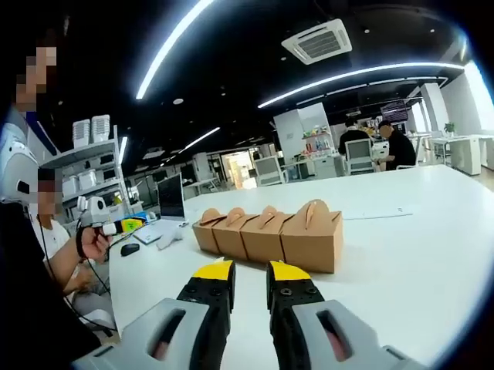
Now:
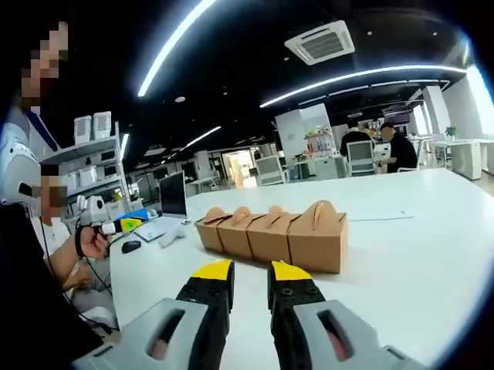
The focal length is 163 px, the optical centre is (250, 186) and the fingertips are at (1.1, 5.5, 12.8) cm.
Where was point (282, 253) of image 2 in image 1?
[277, 254]
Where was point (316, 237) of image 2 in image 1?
[310, 236]
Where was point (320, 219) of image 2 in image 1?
[312, 219]
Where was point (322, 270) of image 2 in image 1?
[316, 269]
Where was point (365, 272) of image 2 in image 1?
[360, 271]
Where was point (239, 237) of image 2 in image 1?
[234, 238]
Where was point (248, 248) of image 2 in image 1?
[242, 249]
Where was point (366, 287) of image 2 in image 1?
[361, 286]
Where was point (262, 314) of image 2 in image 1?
[261, 314]
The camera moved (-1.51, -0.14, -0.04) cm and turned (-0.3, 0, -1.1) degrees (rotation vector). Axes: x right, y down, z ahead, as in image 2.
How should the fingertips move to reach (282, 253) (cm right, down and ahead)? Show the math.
In image 1: (277, 254)
Lens distortion: small
Without the rotation = (277, 254) rotated by (0.3, 0, 1.1) degrees = (276, 254)
Parallax in x = 276 − 282 = -6 px, too small to triangulate
Depth by eye ≈ 29.1 cm
Right of the camera ≈ 6.2 cm
Down from the camera ≈ 13.1 cm
From the fingertips = (right, down, depth) − fingertips = (6.2, 13.1, 29.1) − (1.1, 5.5, 12.8) = (5.1, 7.6, 16.3) cm
Between the fingers? no
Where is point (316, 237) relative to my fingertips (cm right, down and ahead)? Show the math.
In image 1: (310, 236)
Lens distortion: small
Without the rotation = (310, 236) rotated by (0.3, 0, 1.1) degrees = (309, 236)
Parallax in x = 309 − 316 = -7 px, too small to triangulate
Depth by eye ≈ 23.8 cm
Right of the camera ≈ 10.7 cm
Down from the camera ≈ 8.2 cm
From the fingertips = (right, down, depth) − fingertips = (10.7, 8.2, 23.8) − (1.1, 5.5, 12.8) = (9.6, 2.7, 11.0) cm
Between the fingers? no
